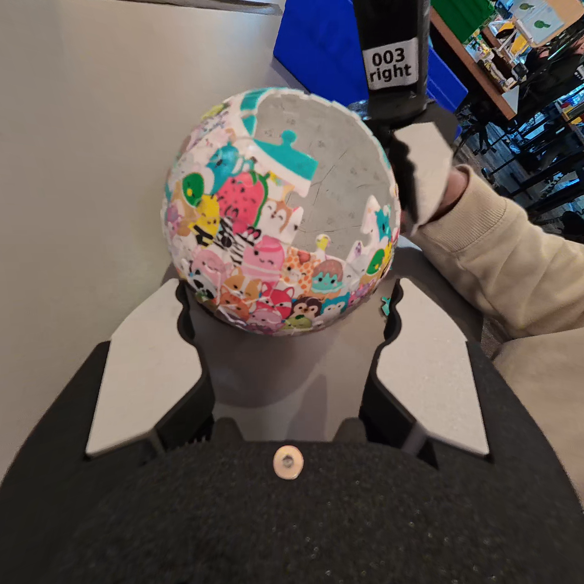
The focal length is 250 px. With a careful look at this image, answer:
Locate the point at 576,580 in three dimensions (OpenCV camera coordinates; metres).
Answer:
(0.045, 0.046, 0.039)

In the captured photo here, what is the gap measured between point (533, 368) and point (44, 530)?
15.99 inches

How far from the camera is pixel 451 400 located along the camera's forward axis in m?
0.065

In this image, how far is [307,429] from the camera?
18.1 cm

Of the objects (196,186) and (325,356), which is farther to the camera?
(325,356)

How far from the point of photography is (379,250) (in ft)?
0.342

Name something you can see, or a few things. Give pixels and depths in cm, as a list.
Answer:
- puzzle ball [252, 252]: 8.9 cm
- pale wall [79, 158]: 17.3 cm
- beige sleeve [489, 252]: 29.6 cm
- blue bin [319, 47]: 32.2 cm

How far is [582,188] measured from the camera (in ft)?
8.147

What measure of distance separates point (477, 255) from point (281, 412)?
294 mm

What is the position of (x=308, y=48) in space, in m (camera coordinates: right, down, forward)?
(0.022, -0.327, 0.329)

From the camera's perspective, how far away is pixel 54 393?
0.411ft

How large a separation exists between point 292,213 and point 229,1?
1.589ft

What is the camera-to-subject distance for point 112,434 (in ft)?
0.188

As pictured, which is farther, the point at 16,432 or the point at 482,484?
the point at 16,432

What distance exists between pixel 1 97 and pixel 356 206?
0.818ft

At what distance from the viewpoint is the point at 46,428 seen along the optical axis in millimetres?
58

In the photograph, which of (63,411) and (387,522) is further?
(63,411)

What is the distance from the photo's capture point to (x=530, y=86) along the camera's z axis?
2.003 m
